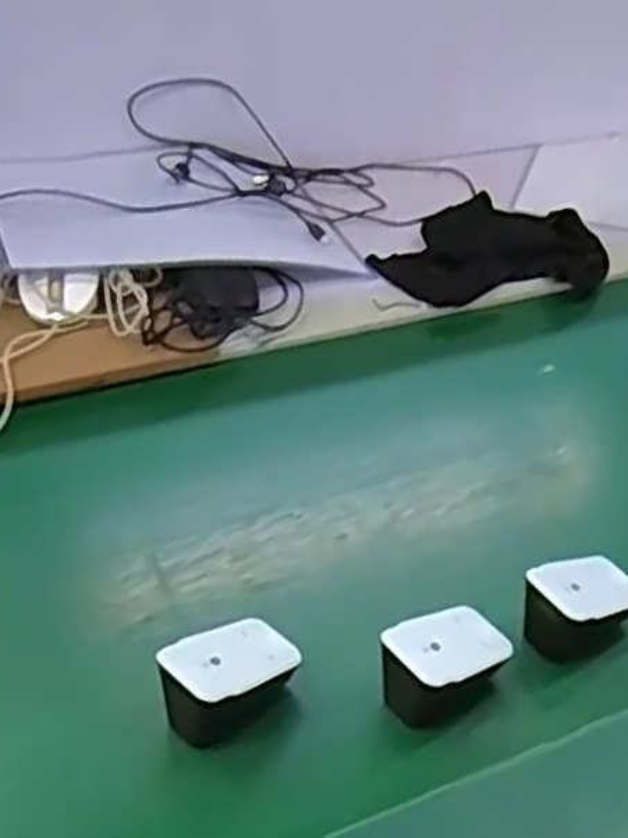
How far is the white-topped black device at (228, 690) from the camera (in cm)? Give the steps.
Endpoints: (167, 716), (301, 653)
Real span ≈ 7.5 cm
Span in the image = √((301 - 167)² + (716 - 653)²) = 148 px
Focal length ≈ 1000 px
Depth = focal length × real span / span in the image = 1000 × 7.5 / 148 = 50.7 cm
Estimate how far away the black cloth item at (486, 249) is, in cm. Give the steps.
Endpoints: (364, 259), (599, 238)
Real span ≈ 21.1 cm
Span in the image = √((599 - 364)² + (259 - 238)²) = 236 px
Depth = focal length × real span / span in the image = 1000 × 21.1 / 236 = 89.4 cm
